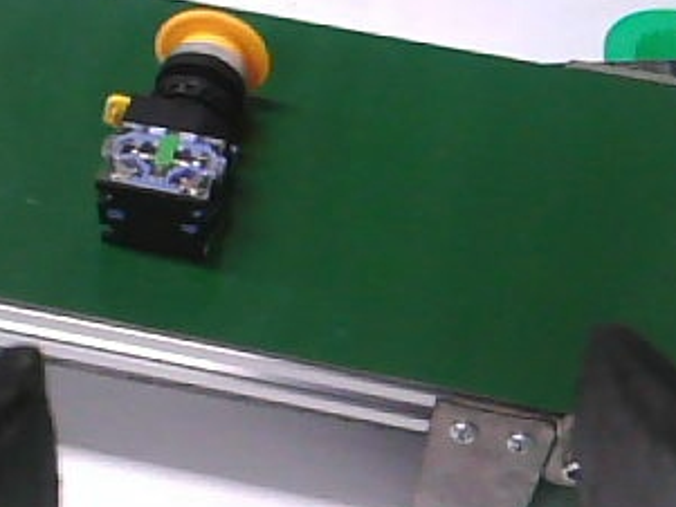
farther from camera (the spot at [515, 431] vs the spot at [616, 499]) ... the spot at [515, 431]
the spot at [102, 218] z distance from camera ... 32.1 centimeters
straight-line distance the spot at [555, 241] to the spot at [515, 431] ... 6.7 centimeters
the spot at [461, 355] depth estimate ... 31.5 centimeters
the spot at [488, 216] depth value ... 35.0 centimeters
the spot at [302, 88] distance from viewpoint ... 38.0 centimeters
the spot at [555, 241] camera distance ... 34.6 centimeters
